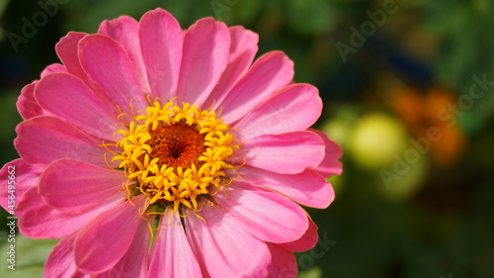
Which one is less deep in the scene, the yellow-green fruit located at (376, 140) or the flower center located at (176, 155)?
the flower center
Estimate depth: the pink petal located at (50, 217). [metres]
roughly 0.198 m
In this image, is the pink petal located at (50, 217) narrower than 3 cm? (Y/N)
Y
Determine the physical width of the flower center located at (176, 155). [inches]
roughly 1.1 in
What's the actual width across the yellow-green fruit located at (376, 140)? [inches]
roughly 0.9 in
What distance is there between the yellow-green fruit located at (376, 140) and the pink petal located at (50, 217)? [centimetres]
roughly 16.6 cm
